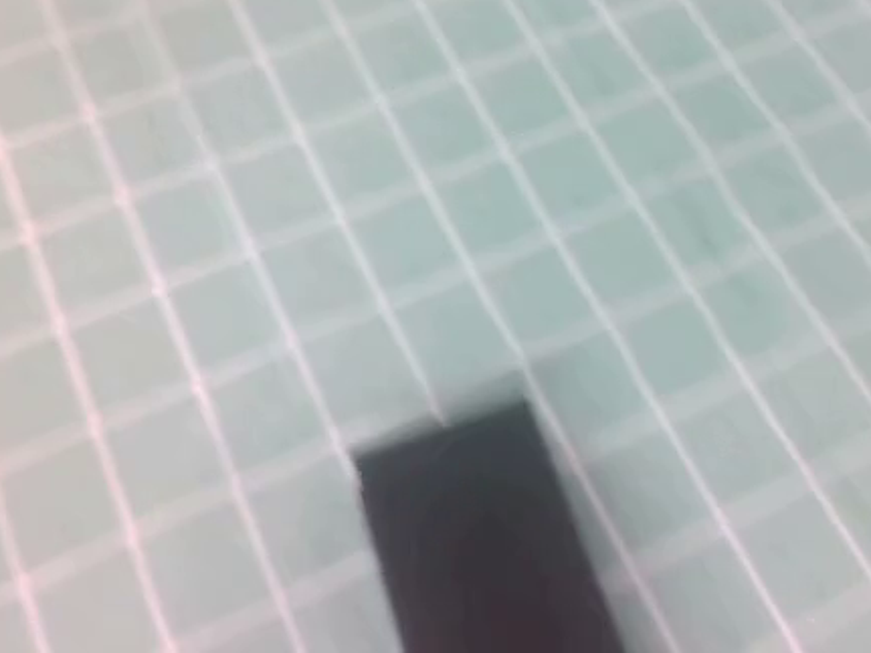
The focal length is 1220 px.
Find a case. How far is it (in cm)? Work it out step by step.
Location: (484, 544)
Opposite edges: (384, 586), (577, 522)
Apparent span = sqrt((577 - 384)**2 + (586 - 522)**2) = 203 px
Actual span ~ 7.1 cm
Distance = focal length * actual span / apparent span = 1220 * 7.1 / 203 = 42.7 cm
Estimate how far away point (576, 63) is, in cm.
59.6
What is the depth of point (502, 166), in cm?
56.5
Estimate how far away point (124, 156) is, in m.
0.561
